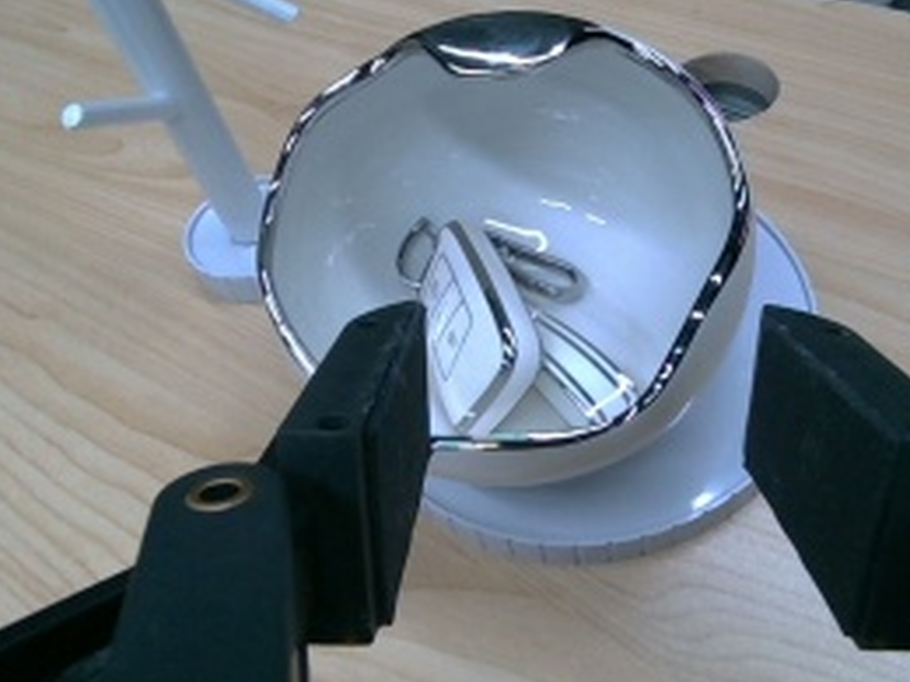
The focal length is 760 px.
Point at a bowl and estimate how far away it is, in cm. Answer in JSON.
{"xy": [509, 180], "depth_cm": 26.6}
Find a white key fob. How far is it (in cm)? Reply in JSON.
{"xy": [481, 323], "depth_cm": 22.7}
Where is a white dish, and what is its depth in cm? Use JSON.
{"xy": [617, 512], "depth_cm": 23.0}
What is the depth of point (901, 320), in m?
0.27
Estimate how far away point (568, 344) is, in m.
0.23
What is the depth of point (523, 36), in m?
0.20
